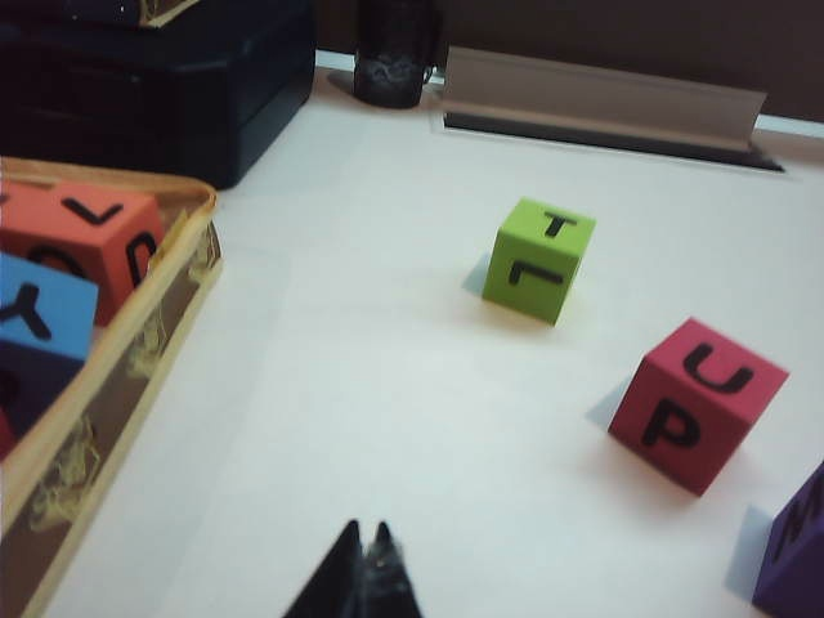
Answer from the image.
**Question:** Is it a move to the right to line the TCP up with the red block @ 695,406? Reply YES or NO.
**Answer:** YES

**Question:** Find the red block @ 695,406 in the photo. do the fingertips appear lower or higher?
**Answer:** lower

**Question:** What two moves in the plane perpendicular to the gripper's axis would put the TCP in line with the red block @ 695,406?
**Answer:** right 12.7 cm and down 8.2 cm

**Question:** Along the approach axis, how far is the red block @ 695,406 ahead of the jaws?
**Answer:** 14.1 cm

